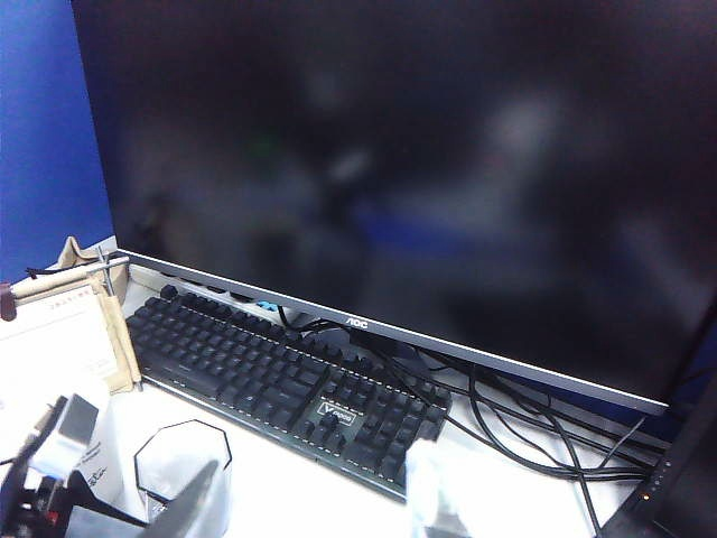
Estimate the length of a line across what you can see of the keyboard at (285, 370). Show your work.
Physical size ≈ 13.5 cm
Edges: (258, 432), (302, 335)
Size in the image = √((302 - 258)² + (432 - 335)²) = 107 px
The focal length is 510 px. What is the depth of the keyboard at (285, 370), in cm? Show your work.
Distance = focal length × physical size / size in the image = 510 × 13.5 / 107 = 64.3 cm
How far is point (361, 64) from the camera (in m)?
0.421
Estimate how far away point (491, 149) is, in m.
0.419
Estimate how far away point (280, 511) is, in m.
0.514
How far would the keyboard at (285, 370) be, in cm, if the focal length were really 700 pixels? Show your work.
Distance = focal length × physical size / size in the image = 700 × 13.5 / 107 = 88.3 cm
